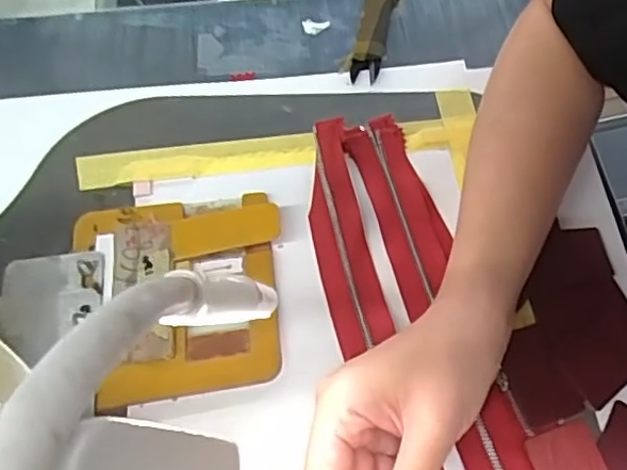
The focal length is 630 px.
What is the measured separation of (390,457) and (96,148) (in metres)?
0.266

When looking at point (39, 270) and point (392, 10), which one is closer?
point (39, 270)

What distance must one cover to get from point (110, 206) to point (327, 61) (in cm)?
17.1

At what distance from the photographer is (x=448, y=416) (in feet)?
0.874

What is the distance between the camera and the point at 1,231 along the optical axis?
39.8cm

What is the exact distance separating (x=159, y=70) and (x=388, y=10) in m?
0.168

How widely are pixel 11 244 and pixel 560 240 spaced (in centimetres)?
32.1

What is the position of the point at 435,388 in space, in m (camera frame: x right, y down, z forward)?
(0.053, 0.065, 0.268)

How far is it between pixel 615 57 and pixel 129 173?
296 mm

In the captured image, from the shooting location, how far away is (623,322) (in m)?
0.339

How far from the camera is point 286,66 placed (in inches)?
17.64

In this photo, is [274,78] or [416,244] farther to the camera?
[274,78]

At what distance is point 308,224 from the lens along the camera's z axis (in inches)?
15.21

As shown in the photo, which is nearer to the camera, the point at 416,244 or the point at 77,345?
the point at 77,345

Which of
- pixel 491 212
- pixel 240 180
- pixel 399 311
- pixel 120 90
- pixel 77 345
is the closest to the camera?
pixel 77 345

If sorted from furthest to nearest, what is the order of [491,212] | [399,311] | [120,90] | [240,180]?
[120,90] → [240,180] → [399,311] → [491,212]

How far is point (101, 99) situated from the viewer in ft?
1.473

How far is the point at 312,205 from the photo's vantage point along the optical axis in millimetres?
388

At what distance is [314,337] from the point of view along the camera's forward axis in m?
0.358

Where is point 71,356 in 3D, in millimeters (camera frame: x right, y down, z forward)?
(-32, 16, 93)

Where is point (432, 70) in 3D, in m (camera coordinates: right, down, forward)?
(0.085, -0.117, 0.437)

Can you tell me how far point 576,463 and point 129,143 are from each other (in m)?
0.323

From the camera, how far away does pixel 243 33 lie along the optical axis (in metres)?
0.465
